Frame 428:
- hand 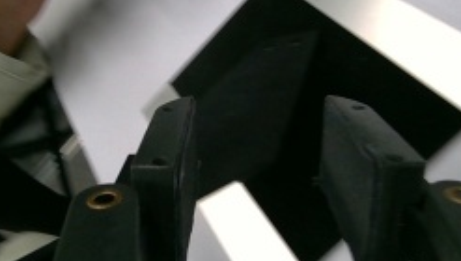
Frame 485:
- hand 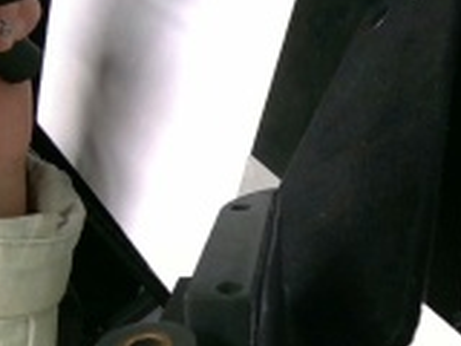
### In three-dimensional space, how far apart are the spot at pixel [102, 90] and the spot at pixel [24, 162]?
roughly 6.0 centimeters

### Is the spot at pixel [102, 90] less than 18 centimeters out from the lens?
no

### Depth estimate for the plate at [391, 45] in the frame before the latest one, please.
roughly 21.2 centimeters

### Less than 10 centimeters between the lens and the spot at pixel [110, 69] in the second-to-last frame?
no

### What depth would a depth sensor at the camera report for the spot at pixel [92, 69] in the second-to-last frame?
roughly 35.4 centimeters

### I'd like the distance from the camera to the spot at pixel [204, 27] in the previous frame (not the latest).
roughly 29.3 centimeters

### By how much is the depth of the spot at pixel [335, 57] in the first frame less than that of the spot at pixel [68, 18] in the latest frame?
20.3 centimeters

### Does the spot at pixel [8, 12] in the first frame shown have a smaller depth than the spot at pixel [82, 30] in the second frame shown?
yes

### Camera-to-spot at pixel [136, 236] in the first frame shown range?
roughly 6.3 centimeters

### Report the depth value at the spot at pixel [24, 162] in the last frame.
roughly 36.4 centimeters

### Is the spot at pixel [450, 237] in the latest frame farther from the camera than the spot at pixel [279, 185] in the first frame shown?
no

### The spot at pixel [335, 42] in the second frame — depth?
roughly 20.9 centimeters

